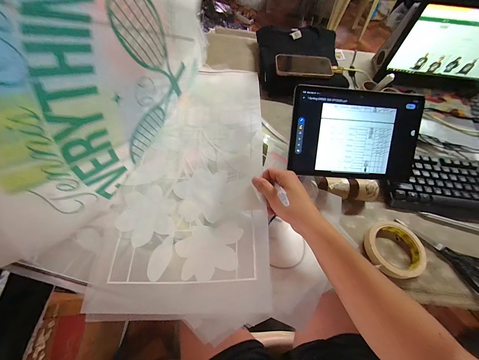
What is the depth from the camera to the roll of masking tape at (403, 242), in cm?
38.7
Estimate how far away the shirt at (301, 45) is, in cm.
61.6
